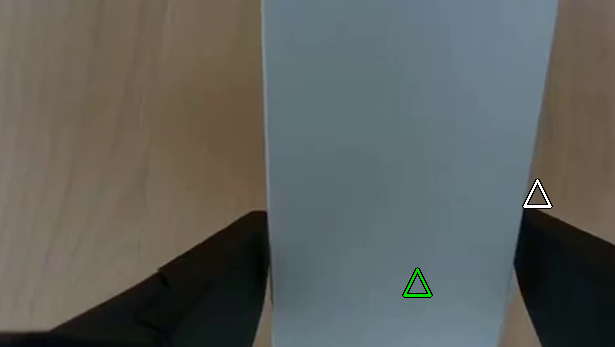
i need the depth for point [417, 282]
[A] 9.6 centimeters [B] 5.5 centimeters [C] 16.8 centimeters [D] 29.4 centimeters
A
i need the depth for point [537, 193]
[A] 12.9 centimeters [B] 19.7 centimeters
A
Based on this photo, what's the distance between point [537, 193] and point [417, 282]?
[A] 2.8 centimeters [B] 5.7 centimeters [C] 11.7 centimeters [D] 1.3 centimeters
B
